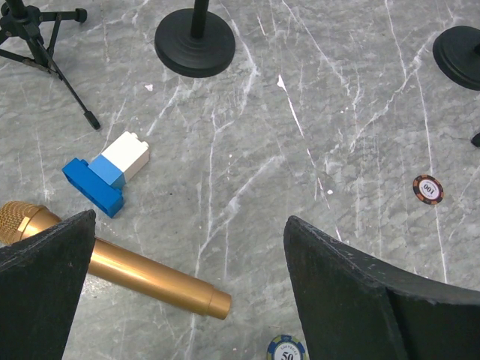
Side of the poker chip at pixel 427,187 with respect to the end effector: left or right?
right
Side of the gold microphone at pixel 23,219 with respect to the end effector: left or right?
left
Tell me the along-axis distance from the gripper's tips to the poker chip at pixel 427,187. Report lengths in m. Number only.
0.174
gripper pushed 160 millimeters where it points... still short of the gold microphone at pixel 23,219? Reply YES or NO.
NO
